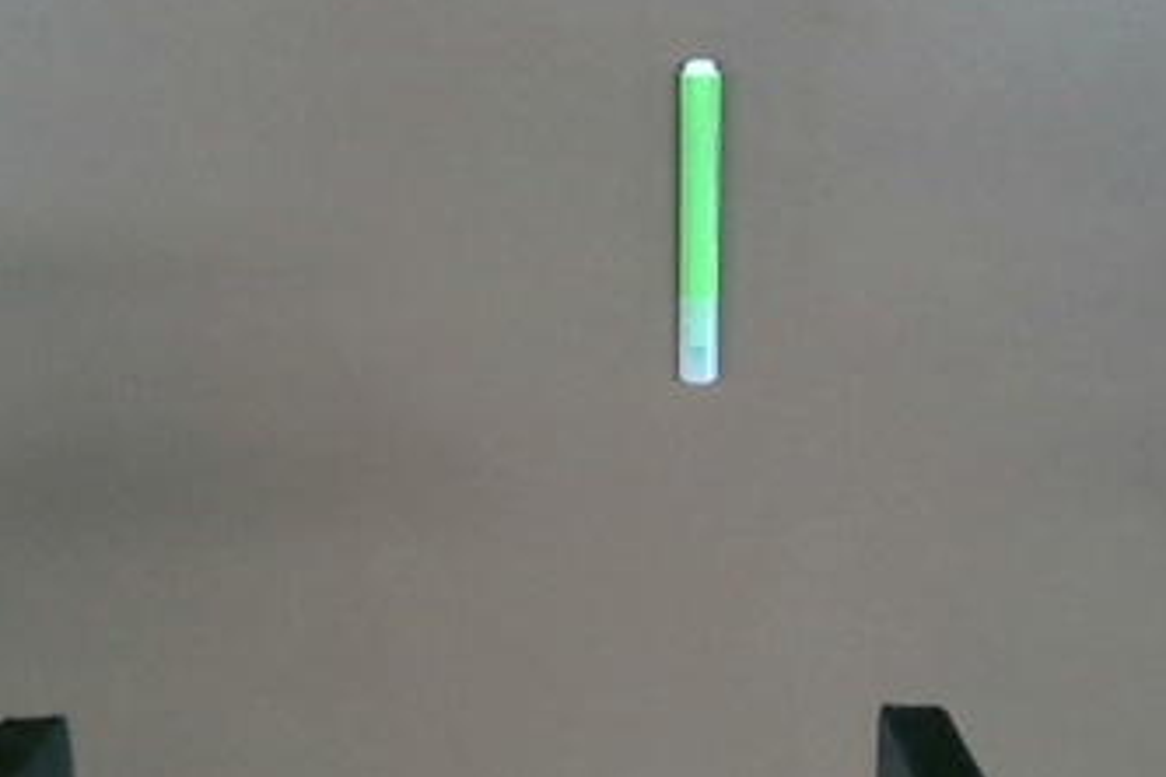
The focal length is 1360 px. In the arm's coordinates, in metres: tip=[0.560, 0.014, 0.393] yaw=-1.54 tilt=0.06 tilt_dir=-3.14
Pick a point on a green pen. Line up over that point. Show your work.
Green pen: at (702, 82)
Spot straight below the gripper: (544, 230)
Offset right in the picture ≈ 0.065 m
Offset up in the picture ≈ 0.059 m
Picture right, in the arm's axes = (cos(yaw), sin(yaw)) = (cos(-1.54), sin(-1.54)) = (0.031, -1.000)
Picture up, in the arm's axes = (-sin(yaw), cos(yaw)) = (1.000, 0.031)
Move = offset right * picture right + offset up * picture up = 0.065 * (0.031, -1.000) + 0.059 * (1.000, 0.031) = (0.061, -0.063) m
Target = tip + move = (0.560, 0.014) + (0.061, -0.063) = (0.621, -0.049) m
Length of the move = sqrt(0.061^2 + (-0.063)^2) = 0.088 m
Lined up to begin with (within 0.02 m)? 0.088 >= 0.02, so no
